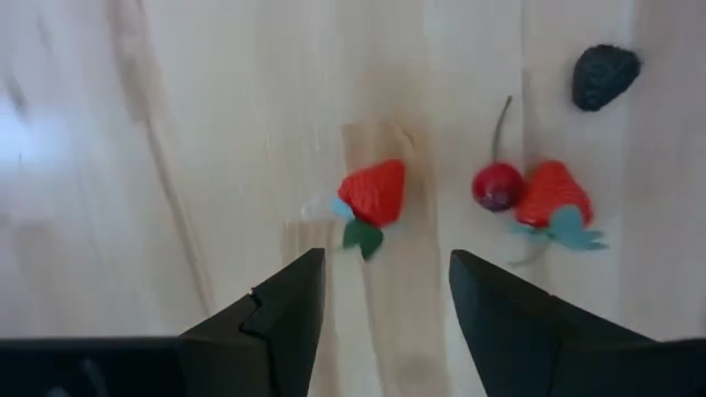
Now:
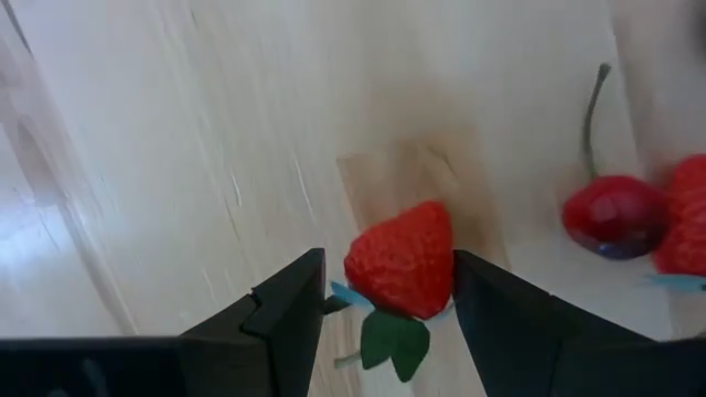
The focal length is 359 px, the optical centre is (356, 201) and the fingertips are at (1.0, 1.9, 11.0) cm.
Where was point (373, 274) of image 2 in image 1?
[354, 199]
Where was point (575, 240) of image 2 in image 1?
[474, 198]
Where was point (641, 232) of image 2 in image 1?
[504, 201]
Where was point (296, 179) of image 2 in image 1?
[312, 135]
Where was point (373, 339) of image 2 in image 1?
[350, 234]
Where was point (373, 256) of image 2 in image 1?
[355, 189]
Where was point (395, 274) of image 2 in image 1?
[367, 201]
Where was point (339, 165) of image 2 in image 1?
[341, 129]
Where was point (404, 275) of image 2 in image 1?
[372, 202]
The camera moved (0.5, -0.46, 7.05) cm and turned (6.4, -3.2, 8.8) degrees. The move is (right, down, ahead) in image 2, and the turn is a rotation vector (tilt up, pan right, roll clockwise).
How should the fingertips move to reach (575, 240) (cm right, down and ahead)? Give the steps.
Match in image 1: (474, 198)
Lens distortion: small
Without the rotation = (474, 198) rotated by (-6.4, 3.2, -8.8) degrees = (498, 218)
Parallax in x = 498 - 575 = -77 px
Pixels from centre = 498 - 356 = 142 px
Depth = (focal length * move right - pixels from centre * move ahead) / parallax = (359 * 0.5 - 142 * 7.05) / (-77) = (179.5 - 1001.1) / (-77) = -821.6 / (-77) = 10.7 cm
Right of the camera = (x - centre x) * depth / focal length = (575 - 356) * 10.7 / 359 = 6.5 cm
Down from the camera = (y - centre y) * depth / focal length = (240 - 201) * 10.7 / 359 = 1.2 cm
Offset = (right, down, depth) - fingertips = (6.5, 1.2, 10.7) - (1.0, 1.9, 11.0) = (5.5, -0.7, -0.3) cm
Between the fingers? no
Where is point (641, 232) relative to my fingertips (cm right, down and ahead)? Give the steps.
Match in image 1: (504, 201)
Lens distortion: small
Without the rotation = (504, 201) rotated by (-6.4, 3.2, -8.8) degrees = (530, 217)
Parallax in x = 530 - 641 = -111 px
Pixels from centre = 530 - 356 = 174 px
Depth = (focal length * move right - pixels from centre * move ahead) / parallax = (359 * 0.5 - 174 * 7.05) / (-111) = (179.5 - 1226.7) / (-111) = -1047.2 / (-111) = 9.4 cm
Right of the camera = (x - centre x) * depth / focal length = (641 - 356) * 9.4 / 359 = 7.5 cm
Down from the camera = (y - centre y) * depth / focal length = (232 - 201) * 9.4 / 359 = 0.8 cm
Offset = (right, down, depth) - fingertips = (7.5, 0.8, 9.4) - (1.0, 1.9, 11.0) = (6.5, -1.1, -1.6) cm
Between the fingers? no
